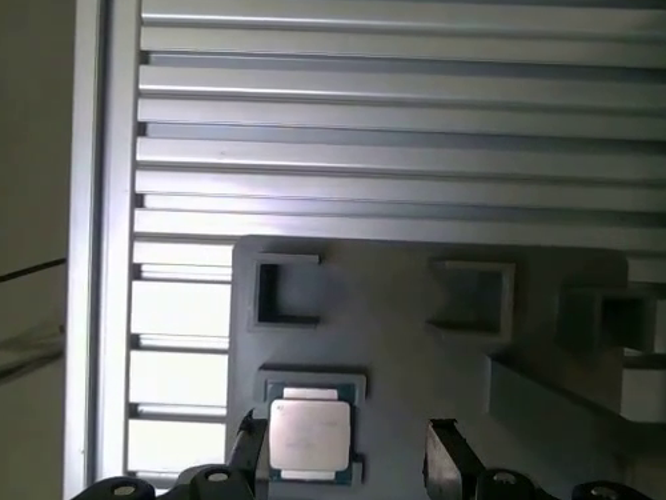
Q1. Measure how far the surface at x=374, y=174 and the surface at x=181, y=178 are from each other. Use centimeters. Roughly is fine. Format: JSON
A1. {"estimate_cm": 11}

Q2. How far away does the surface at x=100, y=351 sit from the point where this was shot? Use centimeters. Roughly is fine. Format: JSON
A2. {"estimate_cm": 29}

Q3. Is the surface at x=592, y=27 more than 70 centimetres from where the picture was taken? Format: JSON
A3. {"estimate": false}

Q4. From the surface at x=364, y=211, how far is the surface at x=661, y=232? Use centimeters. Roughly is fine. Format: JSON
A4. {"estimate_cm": 17}

